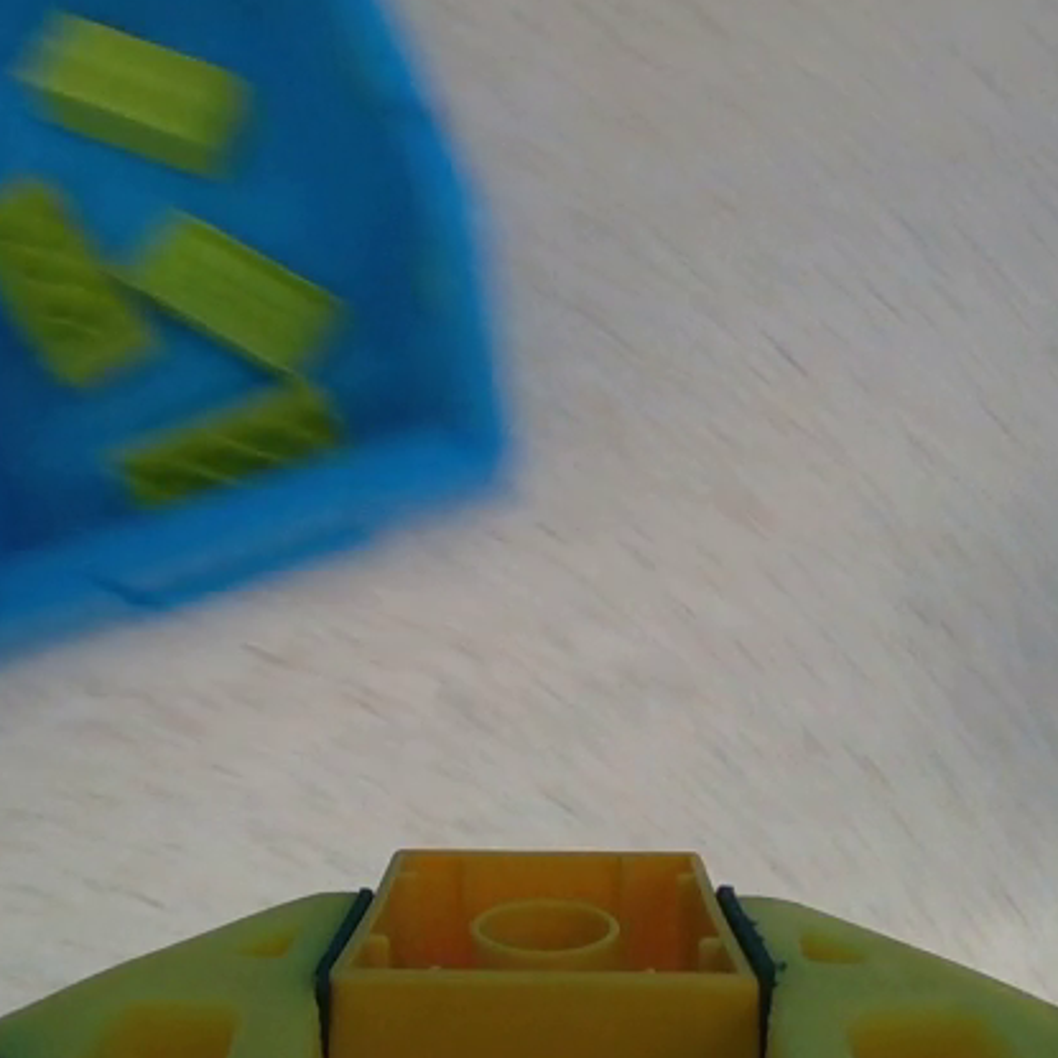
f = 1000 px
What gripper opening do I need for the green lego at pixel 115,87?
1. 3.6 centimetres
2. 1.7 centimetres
1
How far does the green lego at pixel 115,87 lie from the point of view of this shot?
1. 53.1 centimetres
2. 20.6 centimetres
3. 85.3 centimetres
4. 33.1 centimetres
4
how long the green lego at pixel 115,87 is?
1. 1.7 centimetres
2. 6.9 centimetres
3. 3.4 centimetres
2
